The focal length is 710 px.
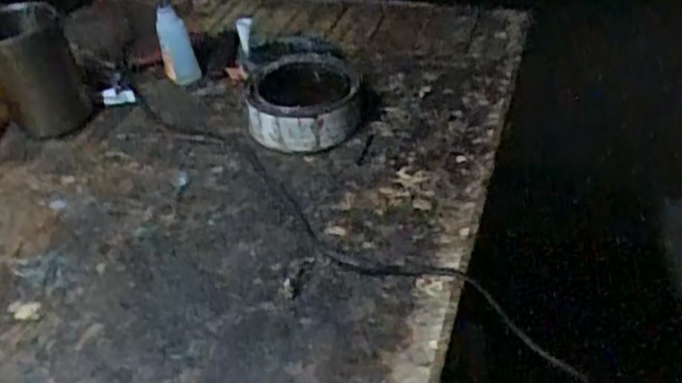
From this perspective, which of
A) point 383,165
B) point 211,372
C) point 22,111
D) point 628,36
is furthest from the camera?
point 22,111

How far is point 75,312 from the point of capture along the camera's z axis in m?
0.515

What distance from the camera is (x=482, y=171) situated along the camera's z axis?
0.604 m

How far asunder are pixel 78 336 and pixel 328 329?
17.6cm

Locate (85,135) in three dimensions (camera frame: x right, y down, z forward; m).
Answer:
(-0.247, -0.054, 0.685)

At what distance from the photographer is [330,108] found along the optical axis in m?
0.628

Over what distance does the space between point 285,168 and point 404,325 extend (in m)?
0.209

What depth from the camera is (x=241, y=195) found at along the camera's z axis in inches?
23.56

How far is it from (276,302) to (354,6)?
0.435 metres

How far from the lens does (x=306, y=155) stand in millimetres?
639

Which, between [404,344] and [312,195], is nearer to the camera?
[404,344]

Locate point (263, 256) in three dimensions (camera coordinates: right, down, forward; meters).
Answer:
(-0.059, 0.050, 0.545)

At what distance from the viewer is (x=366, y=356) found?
465 millimetres

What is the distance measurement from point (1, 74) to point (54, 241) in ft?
0.629

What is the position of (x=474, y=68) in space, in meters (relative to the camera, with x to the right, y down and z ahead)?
(0.140, -0.129, 0.743)

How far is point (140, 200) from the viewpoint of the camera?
0.605 m

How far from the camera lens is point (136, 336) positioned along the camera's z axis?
0.494 metres

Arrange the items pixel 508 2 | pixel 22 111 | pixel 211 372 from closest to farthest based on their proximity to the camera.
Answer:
pixel 211 372
pixel 22 111
pixel 508 2

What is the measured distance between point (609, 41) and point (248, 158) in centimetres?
32.3

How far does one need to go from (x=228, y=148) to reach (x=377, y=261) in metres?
0.200

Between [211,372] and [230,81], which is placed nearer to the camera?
[211,372]

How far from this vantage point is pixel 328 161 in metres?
0.634

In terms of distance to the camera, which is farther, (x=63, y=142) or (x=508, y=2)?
(x=508, y=2)
